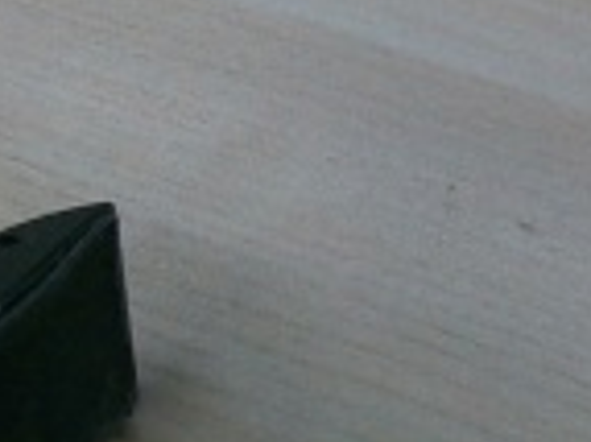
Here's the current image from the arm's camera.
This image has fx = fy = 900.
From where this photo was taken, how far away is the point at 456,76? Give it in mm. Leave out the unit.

117

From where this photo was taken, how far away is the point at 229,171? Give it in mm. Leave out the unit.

116

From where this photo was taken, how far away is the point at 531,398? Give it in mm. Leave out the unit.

98

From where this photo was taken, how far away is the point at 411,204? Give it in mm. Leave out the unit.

111

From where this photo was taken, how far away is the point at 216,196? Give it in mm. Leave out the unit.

115

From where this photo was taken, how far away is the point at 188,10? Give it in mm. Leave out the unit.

128

